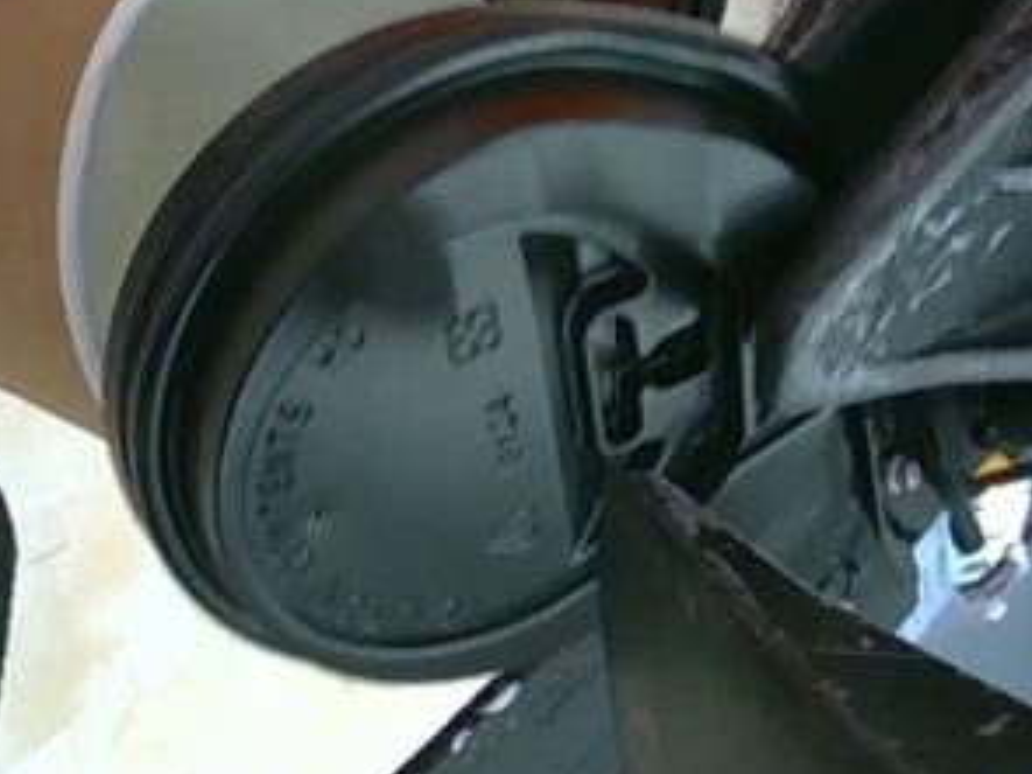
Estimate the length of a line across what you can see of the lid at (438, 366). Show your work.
Actual size: about 8.0 cm
Opposite edges: (363, 675), (527, 5)
Size in pixels = sqrt((527 - 363)^2 + (675 - 5)^2) = 690 px
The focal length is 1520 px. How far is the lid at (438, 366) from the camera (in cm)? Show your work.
Depth = focal length * actual size / size in pixels = 1520 * 8.0 / 690 = 17.6 cm
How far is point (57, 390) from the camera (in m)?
0.206
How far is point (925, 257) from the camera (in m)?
0.162
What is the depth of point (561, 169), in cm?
15.7
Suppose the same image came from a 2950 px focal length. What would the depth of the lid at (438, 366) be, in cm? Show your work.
Depth = focal length * actual size / size in pixels = 2950 * 8.0 / 690 = 34.2 cm
